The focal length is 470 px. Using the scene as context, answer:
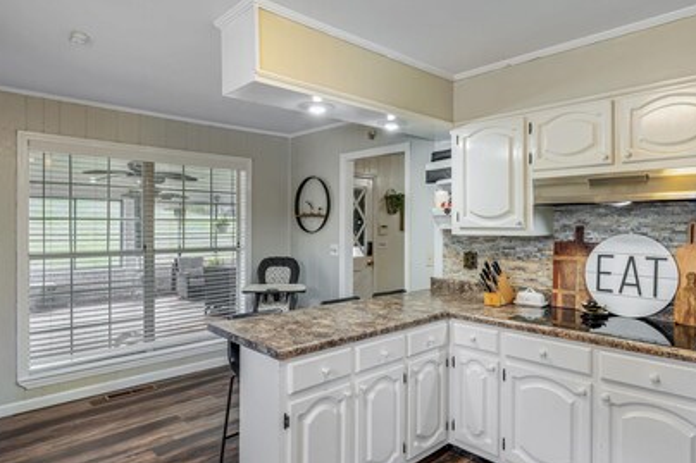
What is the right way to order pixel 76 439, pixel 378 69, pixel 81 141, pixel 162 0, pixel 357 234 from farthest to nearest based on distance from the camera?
pixel 357 234, pixel 81 141, pixel 76 439, pixel 378 69, pixel 162 0

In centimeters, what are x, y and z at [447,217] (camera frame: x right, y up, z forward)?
(74, 11, 342)

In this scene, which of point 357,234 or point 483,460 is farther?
point 357,234

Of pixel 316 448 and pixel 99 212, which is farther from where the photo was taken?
pixel 99 212

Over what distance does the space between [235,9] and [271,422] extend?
1.91 meters

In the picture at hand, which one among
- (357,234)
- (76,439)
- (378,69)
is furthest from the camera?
(357,234)

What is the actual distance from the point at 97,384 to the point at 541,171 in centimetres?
387

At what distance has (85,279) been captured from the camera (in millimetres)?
4021

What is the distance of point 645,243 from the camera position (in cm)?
250

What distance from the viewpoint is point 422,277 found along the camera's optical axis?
12.1 feet

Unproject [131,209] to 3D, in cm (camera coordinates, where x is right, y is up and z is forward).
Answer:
(-190, 21, 424)

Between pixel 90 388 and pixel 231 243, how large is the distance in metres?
1.72

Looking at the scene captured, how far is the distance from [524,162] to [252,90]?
1.63m

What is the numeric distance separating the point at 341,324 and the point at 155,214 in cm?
263

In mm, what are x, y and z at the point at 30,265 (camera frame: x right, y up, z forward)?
(-2435, -255, 3757)

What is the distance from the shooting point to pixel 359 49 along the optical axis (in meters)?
2.59

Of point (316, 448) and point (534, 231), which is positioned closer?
point (316, 448)

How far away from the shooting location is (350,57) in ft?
8.37

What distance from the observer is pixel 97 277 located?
408cm

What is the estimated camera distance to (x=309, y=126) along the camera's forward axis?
480cm

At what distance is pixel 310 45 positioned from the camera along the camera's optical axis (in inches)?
92.6

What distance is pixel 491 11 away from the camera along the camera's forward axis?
7.20 feet

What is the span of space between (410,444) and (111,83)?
10.4 ft
